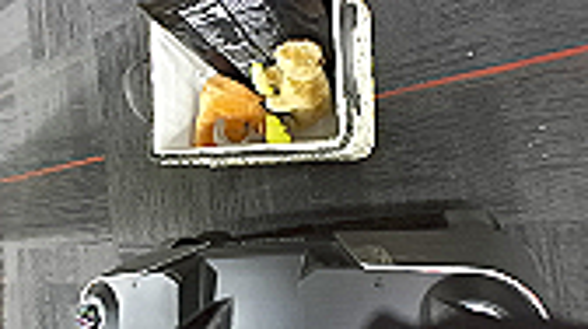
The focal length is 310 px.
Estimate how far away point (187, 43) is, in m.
0.53
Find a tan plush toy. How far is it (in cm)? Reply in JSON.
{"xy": [292, 82], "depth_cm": 48.2}
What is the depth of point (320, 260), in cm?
37.9
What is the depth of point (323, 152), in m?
0.46
